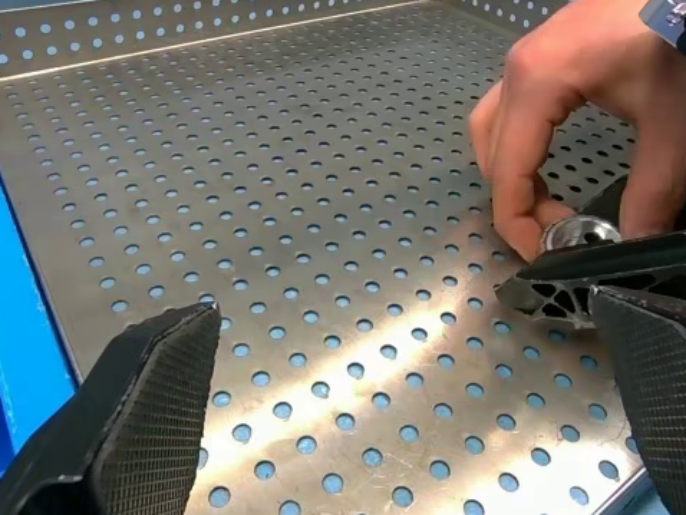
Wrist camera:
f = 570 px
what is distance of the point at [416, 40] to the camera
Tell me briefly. 42.2cm, roughly.
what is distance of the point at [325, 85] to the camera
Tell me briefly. 35.5cm, roughly.
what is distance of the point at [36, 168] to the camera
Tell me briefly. 27.3cm, roughly.
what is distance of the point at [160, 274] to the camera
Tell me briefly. 22.9cm, roughly.
